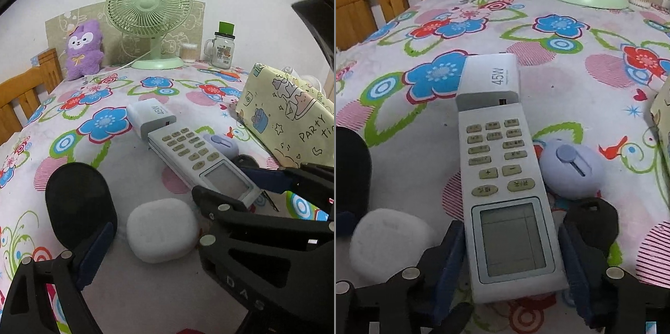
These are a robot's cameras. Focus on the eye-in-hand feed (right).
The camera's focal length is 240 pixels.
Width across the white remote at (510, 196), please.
Around 0.042 m.

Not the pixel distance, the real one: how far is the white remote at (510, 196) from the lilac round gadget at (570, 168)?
Around 0.043 m.

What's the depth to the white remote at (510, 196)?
Around 0.121 m.

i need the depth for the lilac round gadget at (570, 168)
Around 0.141 m.

